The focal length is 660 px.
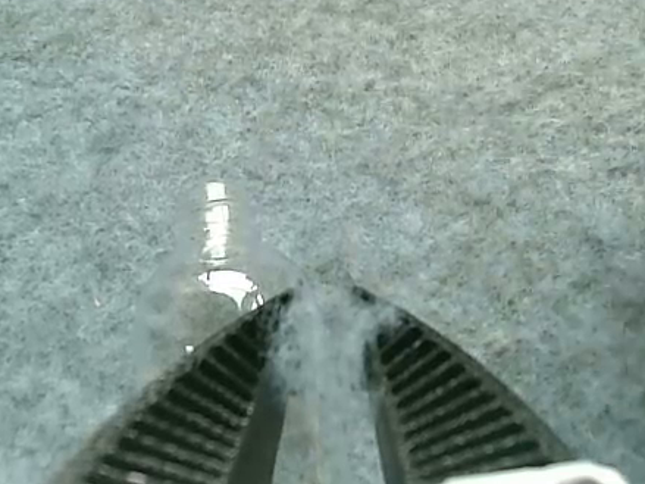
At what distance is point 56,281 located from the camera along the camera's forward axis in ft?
0.602

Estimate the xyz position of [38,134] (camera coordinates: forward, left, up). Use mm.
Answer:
(202, 85, 32)

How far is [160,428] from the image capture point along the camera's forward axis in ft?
0.309

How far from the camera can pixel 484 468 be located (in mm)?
83

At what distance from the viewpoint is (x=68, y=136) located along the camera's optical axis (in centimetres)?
20.1

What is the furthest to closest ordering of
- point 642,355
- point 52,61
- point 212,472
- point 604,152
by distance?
point 52,61 → point 604,152 → point 642,355 → point 212,472

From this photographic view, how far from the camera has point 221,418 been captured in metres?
0.097

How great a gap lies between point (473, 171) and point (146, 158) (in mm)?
96

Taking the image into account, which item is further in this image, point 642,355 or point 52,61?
point 52,61

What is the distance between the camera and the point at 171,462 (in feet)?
0.292

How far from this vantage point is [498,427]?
0.288 feet

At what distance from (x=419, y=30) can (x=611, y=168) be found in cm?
7.3

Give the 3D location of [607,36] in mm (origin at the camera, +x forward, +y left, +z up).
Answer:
(205, -90, 65)

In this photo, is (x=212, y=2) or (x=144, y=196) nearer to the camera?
(x=144, y=196)

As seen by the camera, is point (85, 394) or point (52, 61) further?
point (52, 61)

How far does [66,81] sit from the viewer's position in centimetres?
20.9

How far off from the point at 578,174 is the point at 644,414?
66mm

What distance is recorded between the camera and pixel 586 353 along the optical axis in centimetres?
16.8

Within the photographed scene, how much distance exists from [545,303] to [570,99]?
6.5 centimetres

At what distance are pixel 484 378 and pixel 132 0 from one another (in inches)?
7.14

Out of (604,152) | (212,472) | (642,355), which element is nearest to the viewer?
(212,472)

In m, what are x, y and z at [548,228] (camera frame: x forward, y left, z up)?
(0.182, -0.063, 0.004)

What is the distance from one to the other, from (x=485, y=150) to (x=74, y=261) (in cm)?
12.0
